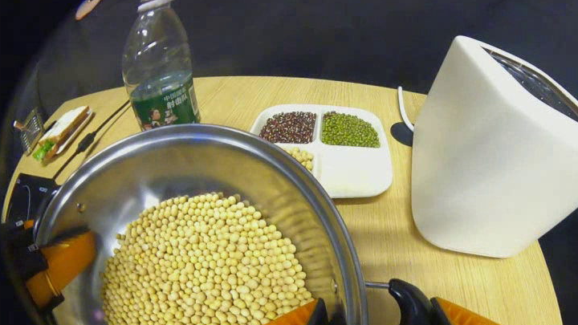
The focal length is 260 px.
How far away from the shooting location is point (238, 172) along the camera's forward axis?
20.4 centimetres

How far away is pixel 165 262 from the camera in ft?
0.59

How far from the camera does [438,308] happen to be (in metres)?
0.10

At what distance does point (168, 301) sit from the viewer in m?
0.16

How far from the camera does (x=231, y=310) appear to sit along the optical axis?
0.15 meters

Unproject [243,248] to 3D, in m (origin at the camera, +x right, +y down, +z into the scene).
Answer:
(-0.037, 0.070, 0.188)

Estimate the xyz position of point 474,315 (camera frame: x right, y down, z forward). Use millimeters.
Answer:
(82, 78, 79)

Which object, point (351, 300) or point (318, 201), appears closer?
point (351, 300)

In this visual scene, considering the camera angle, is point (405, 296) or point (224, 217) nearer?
point (405, 296)

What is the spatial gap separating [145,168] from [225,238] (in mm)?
102

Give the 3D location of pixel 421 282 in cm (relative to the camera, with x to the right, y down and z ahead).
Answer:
(10.1, 10.6, 16.9)

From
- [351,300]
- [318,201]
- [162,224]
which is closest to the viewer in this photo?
[351,300]

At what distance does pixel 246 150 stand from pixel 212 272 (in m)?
0.10

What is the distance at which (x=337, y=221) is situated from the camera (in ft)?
0.42

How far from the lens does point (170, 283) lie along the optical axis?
0.546ft

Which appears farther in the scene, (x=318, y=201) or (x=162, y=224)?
(x=162, y=224)

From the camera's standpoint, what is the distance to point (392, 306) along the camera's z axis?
0.16m

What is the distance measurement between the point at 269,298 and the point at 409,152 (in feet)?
0.81

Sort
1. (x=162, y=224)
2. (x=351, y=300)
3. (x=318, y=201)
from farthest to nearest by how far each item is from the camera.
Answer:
(x=162, y=224) > (x=318, y=201) > (x=351, y=300)

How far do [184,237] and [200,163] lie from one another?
6.8cm

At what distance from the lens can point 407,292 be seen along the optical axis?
0.341ft

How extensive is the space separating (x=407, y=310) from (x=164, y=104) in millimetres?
234

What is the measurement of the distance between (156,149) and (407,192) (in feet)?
0.79
